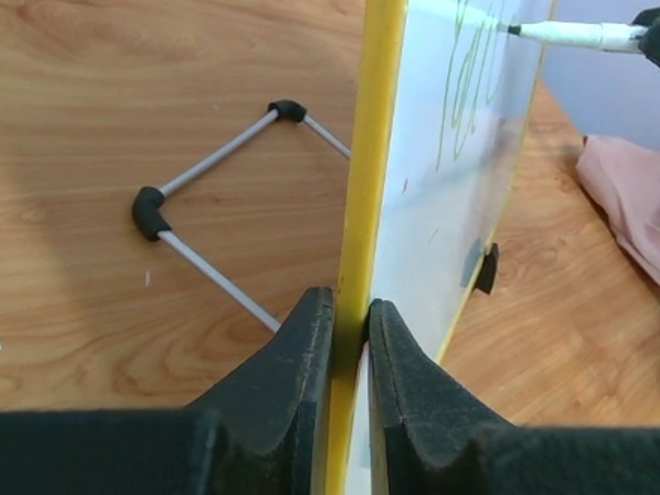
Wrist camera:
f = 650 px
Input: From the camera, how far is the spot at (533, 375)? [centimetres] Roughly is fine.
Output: roughly 41 cm
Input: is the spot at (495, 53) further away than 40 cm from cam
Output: no
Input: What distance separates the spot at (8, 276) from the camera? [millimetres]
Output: roughly 223 mm
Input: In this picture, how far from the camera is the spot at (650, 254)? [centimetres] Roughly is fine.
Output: roughly 65 cm
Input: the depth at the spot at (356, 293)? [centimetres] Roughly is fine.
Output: roughly 13 cm
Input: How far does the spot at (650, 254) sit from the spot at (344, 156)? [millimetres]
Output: roughly 404 mm
